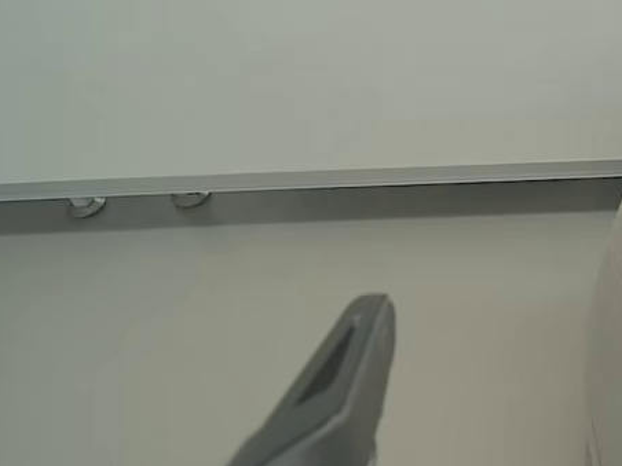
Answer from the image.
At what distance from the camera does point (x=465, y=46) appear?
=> 528 mm
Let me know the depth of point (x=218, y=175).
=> 664 mm
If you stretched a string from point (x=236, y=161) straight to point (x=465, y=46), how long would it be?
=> 237 mm
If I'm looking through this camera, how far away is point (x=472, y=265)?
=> 617 mm
